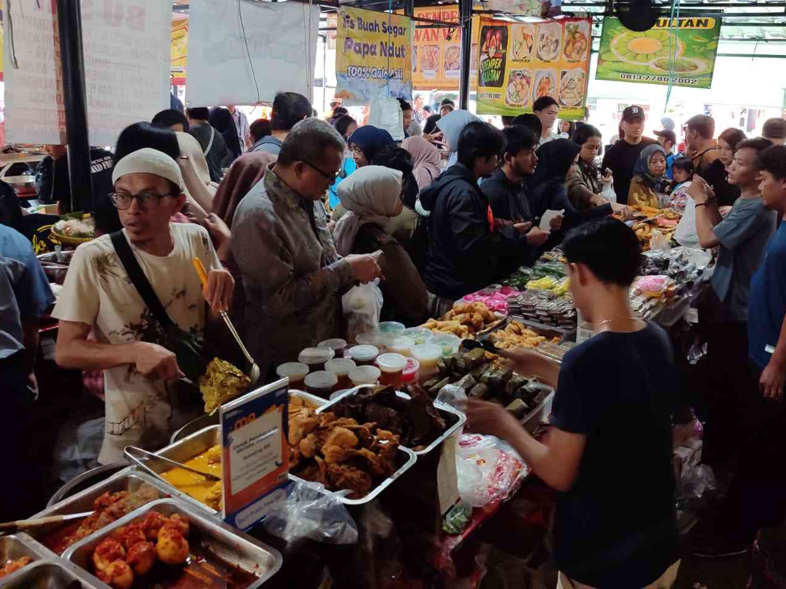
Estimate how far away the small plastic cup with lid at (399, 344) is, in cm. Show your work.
Edge pixels: (386, 344), (411, 351)
Physical span ≈ 12.3 cm
Span in the image = √((411 - 386)² + (351 - 344)²) = 26 px
Focal length ≈ 590 px
Depth = focal length · physical span / span in the image = 590 · 12.3 / 26 = 279.1 cm
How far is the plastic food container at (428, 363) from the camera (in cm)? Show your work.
Edge pixels: (423, 343), (423, 380)
Physical span ≈ 16.7 cm
Span in the image = 380 - 343 = 37 px
Depth = focal length · physical span / span in the image = 590 · 16.7 / 37 = 266.3 cm
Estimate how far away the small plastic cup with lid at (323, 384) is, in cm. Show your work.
Edge pixels: (304, 381), (338, 381)
Physical span ≈ 12.6 cm
Span in the image = 338 - 304 = 34 px
Depth = focal length · physical span / span in the image = 590 · 12.6 / 34 = 218.6 cm
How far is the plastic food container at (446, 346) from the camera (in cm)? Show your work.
Edge pixels: (428, 340), (461, 340)
Physical span ≈ 16.5 cm
Span in the image = 461 - 428 = 33 px
Depth = focal length · physical span / span in the image = 590 · 16.5 / 33 = 295.0 cm
